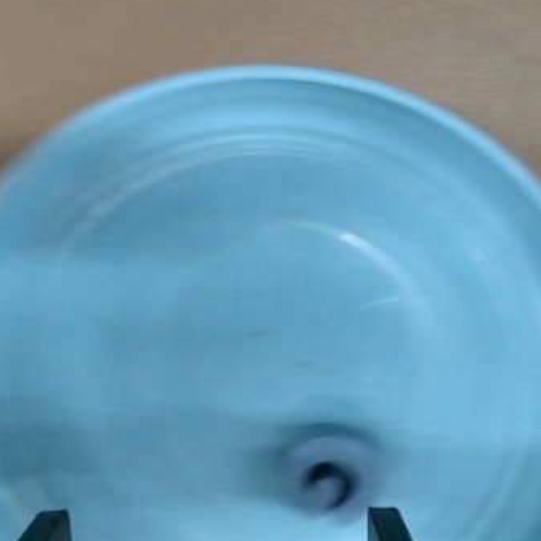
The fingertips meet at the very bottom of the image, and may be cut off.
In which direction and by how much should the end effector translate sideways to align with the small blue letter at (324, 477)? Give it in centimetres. Approximately 3.1 cm right.
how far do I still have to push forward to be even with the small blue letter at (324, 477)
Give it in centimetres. About 3.1 cm along the axis.
